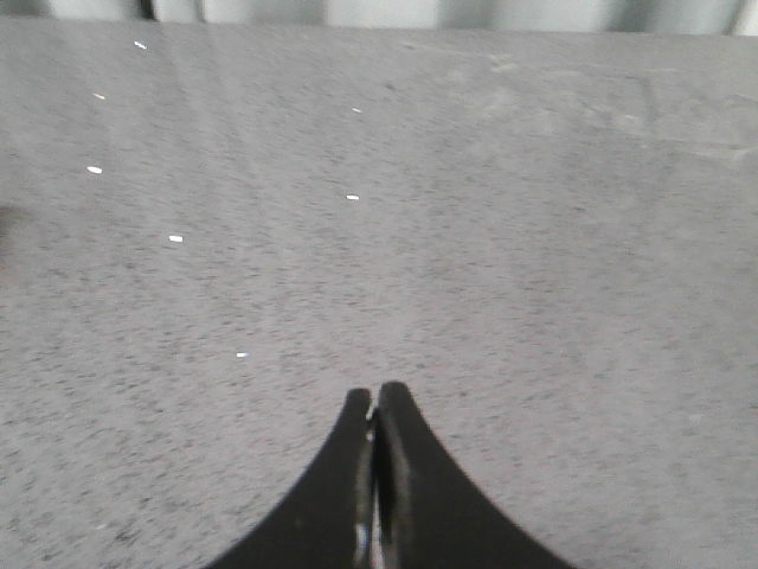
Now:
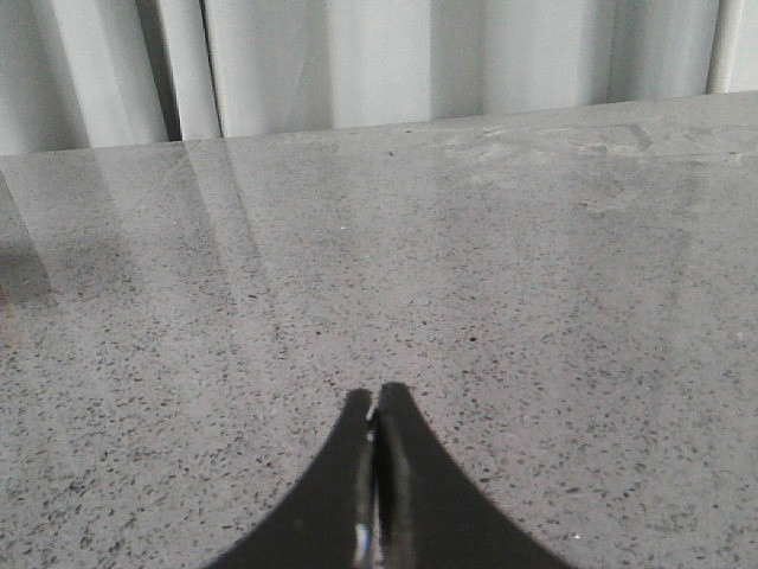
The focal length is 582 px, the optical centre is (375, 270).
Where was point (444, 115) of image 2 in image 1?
[450, 22]
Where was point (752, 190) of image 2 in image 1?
[741, 213]
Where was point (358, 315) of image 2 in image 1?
[355, 351]
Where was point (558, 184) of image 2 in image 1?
[558, 171]
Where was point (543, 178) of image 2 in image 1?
[544, 158]
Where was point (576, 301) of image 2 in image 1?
[556, 357]
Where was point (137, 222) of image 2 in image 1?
[122, 168]
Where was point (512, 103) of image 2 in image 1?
[525, 19]
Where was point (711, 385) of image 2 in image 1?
[655, 482]
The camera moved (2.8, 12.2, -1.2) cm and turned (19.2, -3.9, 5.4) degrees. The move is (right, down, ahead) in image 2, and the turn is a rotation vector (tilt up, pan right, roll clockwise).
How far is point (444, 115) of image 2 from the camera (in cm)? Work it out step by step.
Same point in image 1: (450, 22)
Lens distortion: small
Corrected for the turn = (450, 22) rotated by (-19.2, 3.9, -5.4) degrees = (470, 222)
Disparity in y = 222 − 115 = 107 px
Pixels from centre = 222 − 270 = -48 px
Depth = (focal length × move down − pixels from centre × move ahead) ÷ disparity = (582 × 12.2 − (-48) × (-1.2)) ÷ 107 = (7100.4 − 57.6) ÷ 107 = 7042.8 ÷ 107 = 65.8 cm
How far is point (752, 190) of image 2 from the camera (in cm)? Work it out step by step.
Same point in image 1: (741, 213)
Lens distortion: small
Corrected for the turn = (741, 213) rotated by (-19.2, 3.9, -5.4) degrees = (807, 374)
Disparity in y = 374 − 190 = 184 px
Pixels from centre = 374 − 270 = 104 px
Depth = (focal length × move down − pixels from centre × move ahead) ÷ disparity = (582 × 12.2 − 104 × (-1.2)) ÷ 184 = (7100.4 − (-124.8)) ÷ 184 = 7225.2 ÷ 184 = 39.3 cm
